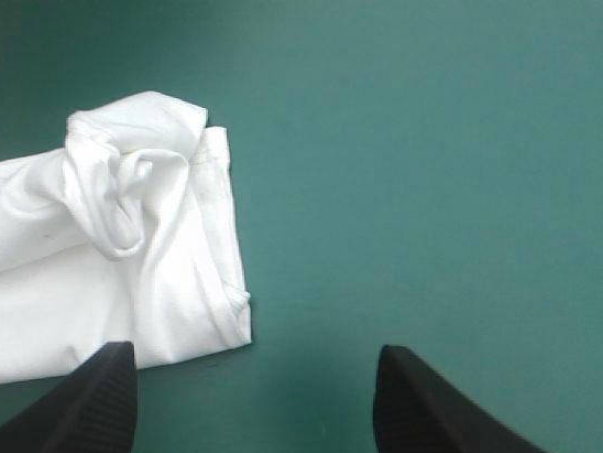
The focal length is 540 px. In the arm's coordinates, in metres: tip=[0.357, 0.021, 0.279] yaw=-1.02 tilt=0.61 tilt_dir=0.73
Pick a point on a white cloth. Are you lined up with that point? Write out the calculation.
White cloth: at (39, 258)
Spot straight below the gripper: (292, 376)
Error right in the picture ≈ -0.158 m
Error up in the picture ≈ 0.069 m
Picture right, in the arm's axes = (cos(yaw), sin(yaw)) = (cos(-1.02), sin(-1.02)) = (0.523, -0.852)
Picture up, in the arm's axes = (-sin(yaw), cos(yaw)) = (0.852, 0.523)
Move = error right × picture right + error up × picture up = -0.158 × (0.523, -0.852) + 0.069 × (0.852, 0.523) = (-0.024, 0.171) m
Goal = tip + move = (0.357, 0.021) + (-0.024, 0.171) = (0.333, 0.192) m
Distance to move = √((-0.024)² + 0.171²) = 0.173 m
Lined up (within 0.02 m)? 0.173 ≥ 0.02, so no
